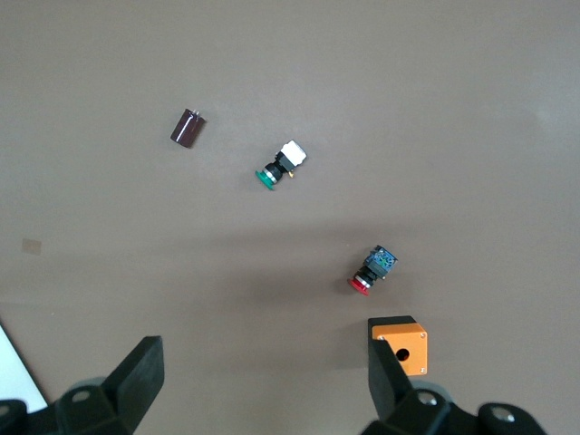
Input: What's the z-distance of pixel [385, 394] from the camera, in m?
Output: 0.123 m.
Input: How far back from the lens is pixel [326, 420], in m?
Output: 0.612 m.
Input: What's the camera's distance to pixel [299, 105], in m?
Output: 0.543 m.
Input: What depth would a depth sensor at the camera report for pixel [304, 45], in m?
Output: 0.531 m.
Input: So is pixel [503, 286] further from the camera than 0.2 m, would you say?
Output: Yes.
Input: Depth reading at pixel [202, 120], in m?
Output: 0.531 m.
